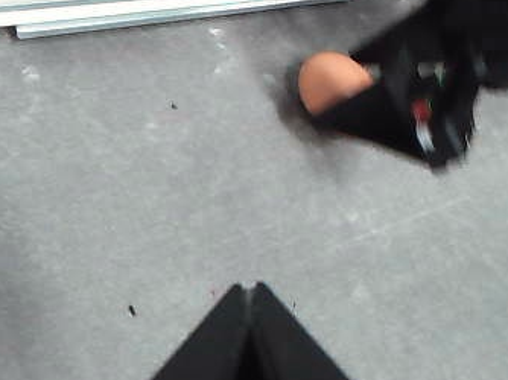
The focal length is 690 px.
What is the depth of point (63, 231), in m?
0.332
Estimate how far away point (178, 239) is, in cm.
35.5
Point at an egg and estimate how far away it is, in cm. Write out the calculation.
Pixel: (332, 78)
Edges: (299, 93), (357, 63)
Size in pixels = √((357 − 299)² + (93 − 63)²) = 65 px
Physical size ≈ 3.9 cm
Depth = focal length × physical size ÷ size in pixels = 690 × 3.9 ÷ 65 = 41.4 cm
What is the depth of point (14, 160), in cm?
34.0
